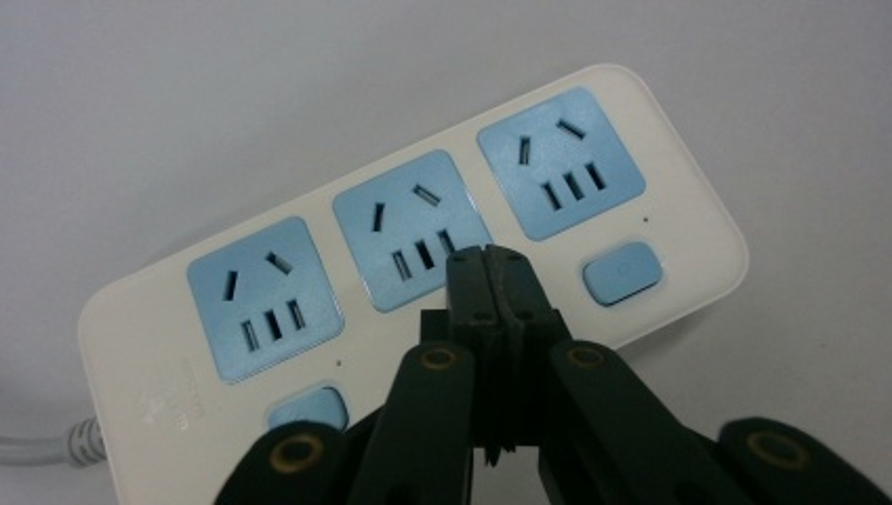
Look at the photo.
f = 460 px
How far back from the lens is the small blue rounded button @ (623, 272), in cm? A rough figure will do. Close to 11 cm.
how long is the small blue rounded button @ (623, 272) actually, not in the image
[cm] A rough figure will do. I'd say 2 cm.
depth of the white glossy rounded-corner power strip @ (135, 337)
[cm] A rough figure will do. Estimated at 12 cm.
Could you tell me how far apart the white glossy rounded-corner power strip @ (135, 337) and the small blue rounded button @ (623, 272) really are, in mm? Approximately 127 mm.
